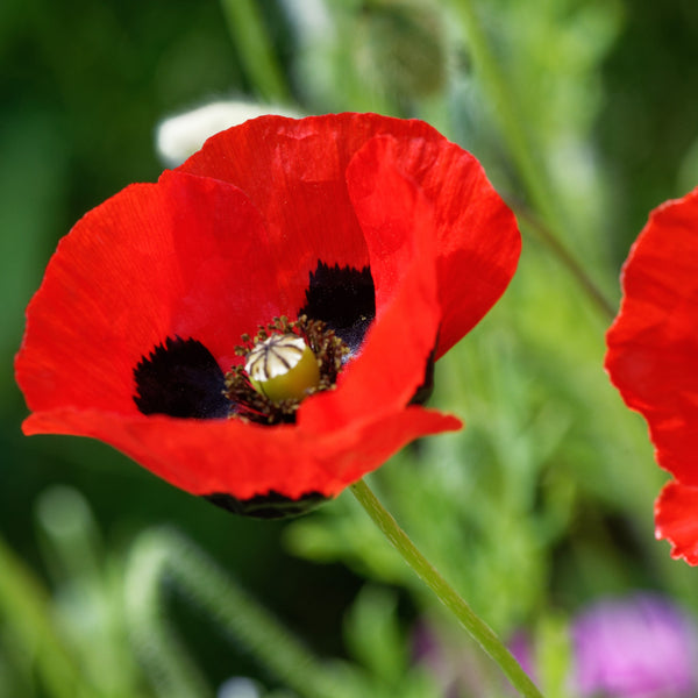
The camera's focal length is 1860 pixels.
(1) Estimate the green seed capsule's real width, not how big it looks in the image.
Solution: 0.4 inches.
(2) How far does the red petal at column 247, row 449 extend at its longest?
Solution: 2.1 inches.
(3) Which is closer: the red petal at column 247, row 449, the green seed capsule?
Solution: The red petal.
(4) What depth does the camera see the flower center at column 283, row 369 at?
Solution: 10.9 inches.
